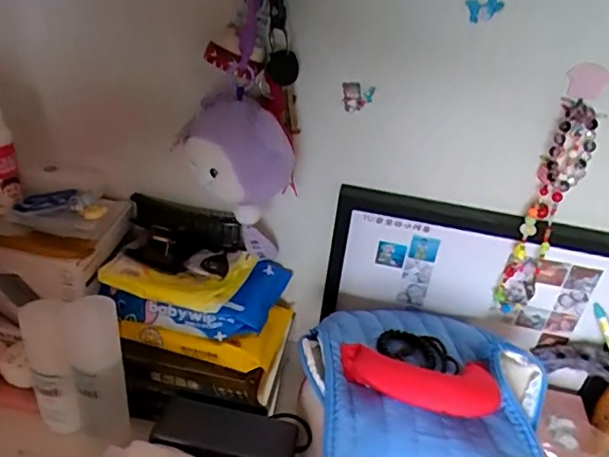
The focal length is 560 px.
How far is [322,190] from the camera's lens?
0.610 m

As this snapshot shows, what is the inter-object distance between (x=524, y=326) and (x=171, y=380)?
37.4 cm

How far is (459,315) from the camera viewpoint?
2.015ft

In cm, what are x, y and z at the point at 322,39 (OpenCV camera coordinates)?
(1.7, -16.9, 50.5)

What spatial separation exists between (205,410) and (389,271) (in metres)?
0.233

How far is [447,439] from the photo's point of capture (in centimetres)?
44.8

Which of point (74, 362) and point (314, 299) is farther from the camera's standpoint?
point (314, 299)

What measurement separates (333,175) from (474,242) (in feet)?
0.527

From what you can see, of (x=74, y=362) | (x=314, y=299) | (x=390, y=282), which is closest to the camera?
(x=74, y=362)

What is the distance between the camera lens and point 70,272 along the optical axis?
0.531 meters

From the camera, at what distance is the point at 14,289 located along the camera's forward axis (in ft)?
1.815

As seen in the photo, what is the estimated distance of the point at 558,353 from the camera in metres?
0.585

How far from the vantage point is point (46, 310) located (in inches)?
19.50

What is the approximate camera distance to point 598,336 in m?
0.585

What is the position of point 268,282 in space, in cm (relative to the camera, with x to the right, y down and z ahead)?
(-3.8, 5.8, 60.4)

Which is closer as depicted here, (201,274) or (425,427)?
(425,427)

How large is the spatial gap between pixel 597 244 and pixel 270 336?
13.09 inches

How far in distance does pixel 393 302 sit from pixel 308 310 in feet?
0.358

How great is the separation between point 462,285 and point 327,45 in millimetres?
279

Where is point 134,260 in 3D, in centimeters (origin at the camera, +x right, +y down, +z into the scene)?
(-17.1, 3.3, 56.7)

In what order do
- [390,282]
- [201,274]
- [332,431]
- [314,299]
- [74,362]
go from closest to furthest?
[332,431], [74,362], [201,274], [390,282], [314,299]

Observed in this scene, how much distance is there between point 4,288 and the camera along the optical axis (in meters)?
0.553

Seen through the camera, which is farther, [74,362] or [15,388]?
[15,388]
